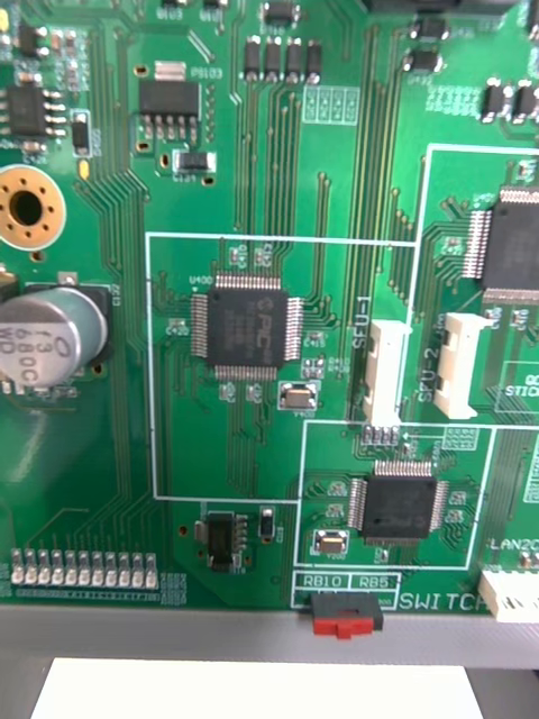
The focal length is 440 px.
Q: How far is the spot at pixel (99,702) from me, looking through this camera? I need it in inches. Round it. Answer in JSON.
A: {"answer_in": 10}
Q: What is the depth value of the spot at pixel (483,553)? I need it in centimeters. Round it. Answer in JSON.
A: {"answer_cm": 7}
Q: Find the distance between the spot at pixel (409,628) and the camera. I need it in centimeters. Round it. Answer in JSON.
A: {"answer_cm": 7}
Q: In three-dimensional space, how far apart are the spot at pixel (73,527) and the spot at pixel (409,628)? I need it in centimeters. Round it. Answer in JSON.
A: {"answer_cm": 5}
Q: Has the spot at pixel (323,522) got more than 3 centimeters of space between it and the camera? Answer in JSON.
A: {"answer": true}
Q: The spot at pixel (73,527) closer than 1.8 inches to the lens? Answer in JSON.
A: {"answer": false}
